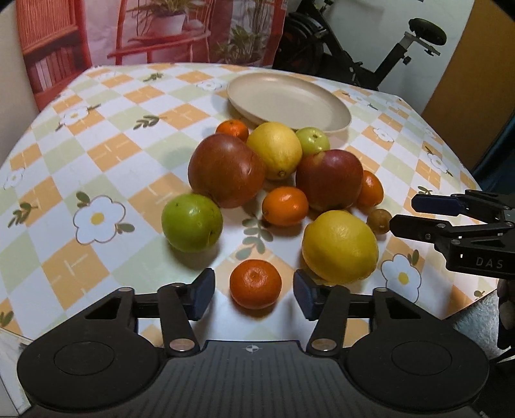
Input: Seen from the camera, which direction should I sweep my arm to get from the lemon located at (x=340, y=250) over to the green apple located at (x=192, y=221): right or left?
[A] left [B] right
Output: A
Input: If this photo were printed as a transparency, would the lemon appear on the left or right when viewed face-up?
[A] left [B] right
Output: B
